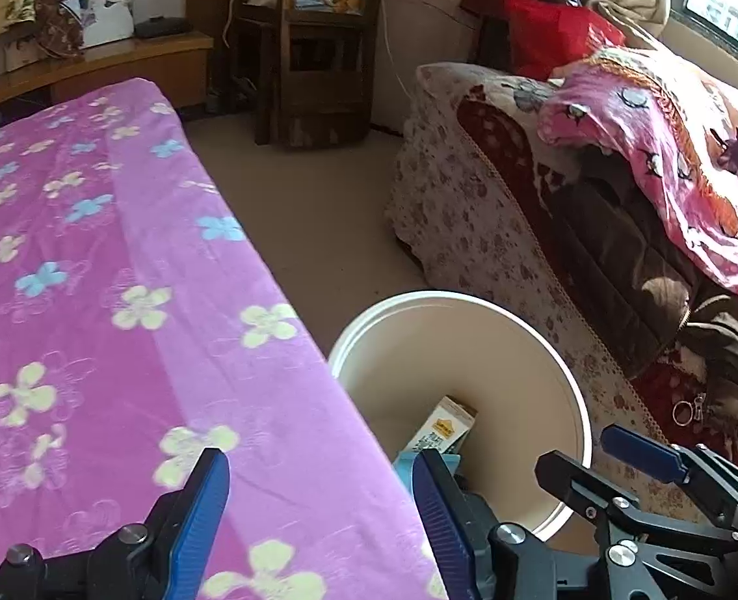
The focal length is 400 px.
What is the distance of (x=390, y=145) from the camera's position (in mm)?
1504

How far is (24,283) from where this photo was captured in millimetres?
210

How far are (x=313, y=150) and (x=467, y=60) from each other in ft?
2.325

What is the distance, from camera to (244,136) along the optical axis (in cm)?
135.9

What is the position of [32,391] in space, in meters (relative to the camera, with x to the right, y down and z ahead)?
(-0.188, 0.045, 0.162)

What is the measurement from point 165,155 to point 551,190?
0.533 metres

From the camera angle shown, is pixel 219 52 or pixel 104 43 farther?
pixel 219 52

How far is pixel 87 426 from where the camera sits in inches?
6.29

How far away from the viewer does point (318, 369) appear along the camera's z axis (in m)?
0.219

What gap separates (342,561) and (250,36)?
160.3 centimetres

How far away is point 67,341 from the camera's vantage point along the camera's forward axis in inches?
7.45

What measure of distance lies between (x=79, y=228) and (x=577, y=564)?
14.20 inches

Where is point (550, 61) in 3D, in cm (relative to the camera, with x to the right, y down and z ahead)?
(40.9, -53.2, 69.9)

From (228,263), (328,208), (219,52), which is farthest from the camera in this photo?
(219,52)

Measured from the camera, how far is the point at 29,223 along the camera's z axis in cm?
25.3

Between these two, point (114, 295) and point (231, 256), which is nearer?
point (114, 295)

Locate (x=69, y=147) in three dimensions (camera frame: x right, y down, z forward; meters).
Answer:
(-0.341, -0.199, 0.351)

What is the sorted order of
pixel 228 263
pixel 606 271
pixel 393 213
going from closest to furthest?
1. pixel 228 263
2. pixel 606 271
3. pixel 393 213

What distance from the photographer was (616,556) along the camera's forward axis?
62mm

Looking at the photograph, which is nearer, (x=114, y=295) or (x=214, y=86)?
(x=114, y=295)

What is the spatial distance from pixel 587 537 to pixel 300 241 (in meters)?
0.939

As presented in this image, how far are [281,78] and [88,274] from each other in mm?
1110

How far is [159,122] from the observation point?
0.411 metres
